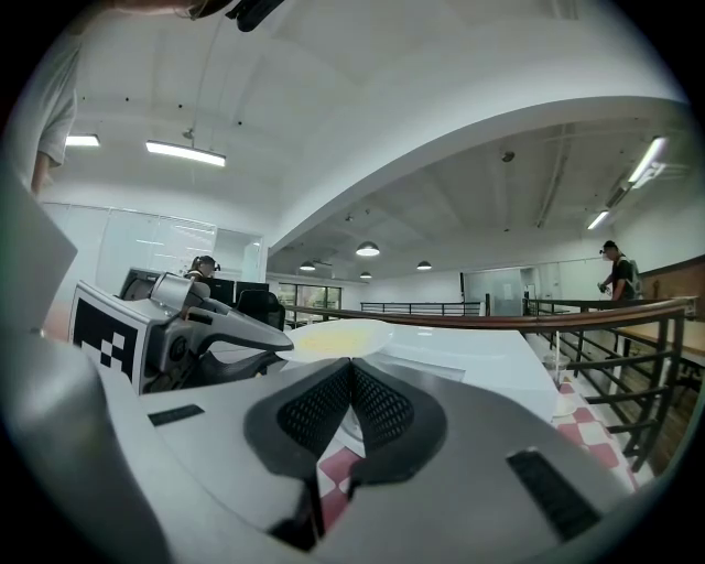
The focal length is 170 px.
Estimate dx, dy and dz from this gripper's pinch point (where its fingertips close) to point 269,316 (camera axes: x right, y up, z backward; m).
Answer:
(-0.706, -0.255, -1.178)

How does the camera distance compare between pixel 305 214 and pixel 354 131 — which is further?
pixel 305 214

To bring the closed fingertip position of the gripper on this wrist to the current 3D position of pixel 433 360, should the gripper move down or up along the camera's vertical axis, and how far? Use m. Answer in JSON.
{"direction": "down", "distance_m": 0.050}

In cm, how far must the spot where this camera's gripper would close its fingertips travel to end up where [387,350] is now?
15.0

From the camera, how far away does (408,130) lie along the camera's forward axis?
3.365 feet

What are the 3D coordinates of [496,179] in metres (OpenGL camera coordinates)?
(2.727, 1.946, -2.325)

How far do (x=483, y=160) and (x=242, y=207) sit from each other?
177.68 inches

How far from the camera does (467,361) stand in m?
0.171

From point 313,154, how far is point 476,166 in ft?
9.243

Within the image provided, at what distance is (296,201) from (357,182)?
1532 millimetres

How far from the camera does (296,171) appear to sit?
8.881ft

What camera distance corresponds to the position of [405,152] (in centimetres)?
103.1

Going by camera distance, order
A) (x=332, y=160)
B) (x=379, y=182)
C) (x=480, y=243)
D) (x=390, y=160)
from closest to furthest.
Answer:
1. (x=390, y=160)
2. (x=379, y=182)
3. (x=332, y=160)
4. (x=480, y=243)

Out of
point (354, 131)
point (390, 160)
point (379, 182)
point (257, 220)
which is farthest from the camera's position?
point (257, 220)

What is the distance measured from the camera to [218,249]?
8.602 ft

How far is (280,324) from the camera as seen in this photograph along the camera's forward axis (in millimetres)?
1343

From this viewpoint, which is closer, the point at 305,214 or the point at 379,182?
the point at 379,182

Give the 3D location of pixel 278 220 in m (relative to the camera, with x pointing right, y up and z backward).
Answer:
(-1.554, 1.203, -3.104)

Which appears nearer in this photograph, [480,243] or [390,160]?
[390,160]

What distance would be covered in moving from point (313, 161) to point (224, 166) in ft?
6.313

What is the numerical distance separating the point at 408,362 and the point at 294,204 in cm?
295.1

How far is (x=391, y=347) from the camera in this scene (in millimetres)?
252

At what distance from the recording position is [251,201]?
2922 millimetres

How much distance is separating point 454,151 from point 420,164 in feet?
0.917

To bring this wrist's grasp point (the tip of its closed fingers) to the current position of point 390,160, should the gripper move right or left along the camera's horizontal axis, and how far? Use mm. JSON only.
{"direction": "right", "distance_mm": 290}

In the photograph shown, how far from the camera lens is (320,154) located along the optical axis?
2.124 m

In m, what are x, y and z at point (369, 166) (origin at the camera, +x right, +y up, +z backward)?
(0.133, 1.002, -1.304)
